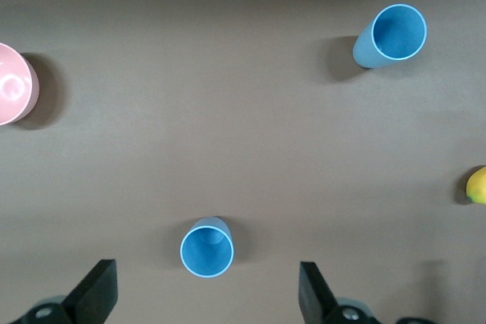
### How far to the left or right of where the gripper is pointing is the mid-blue empty cup located at x=208, y=250?
left by 2.6 cm

### would 20 cm of forward travel leave the gripper short of the mid-blue empty cup located at x=208, y=250
Reply YES or NO.
YES

